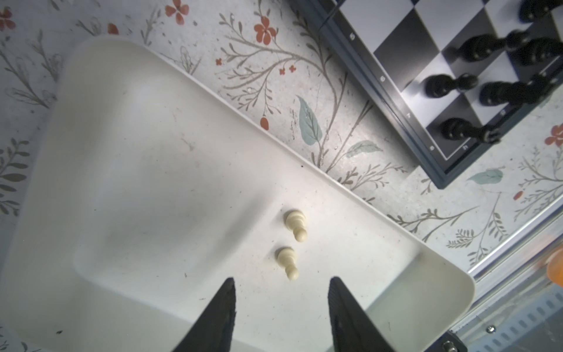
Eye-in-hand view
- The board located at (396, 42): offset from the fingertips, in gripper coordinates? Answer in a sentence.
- Shift 6.3 centimeters to the right, 10.0 centimeters up and 6.2 centimeters forward.
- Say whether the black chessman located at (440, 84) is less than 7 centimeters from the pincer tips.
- no
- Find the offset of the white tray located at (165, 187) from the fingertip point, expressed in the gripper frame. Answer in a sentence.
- 8.0 centimeters to the left, 1.9 centimeters up and 6.0 centimeters forward to get there.
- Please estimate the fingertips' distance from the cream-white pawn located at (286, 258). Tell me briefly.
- The gap is 5.8 centimeters.
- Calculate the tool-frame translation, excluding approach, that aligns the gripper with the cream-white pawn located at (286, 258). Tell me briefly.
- Shift 0.5 centimeters to the right and 3.3 centimeters down.
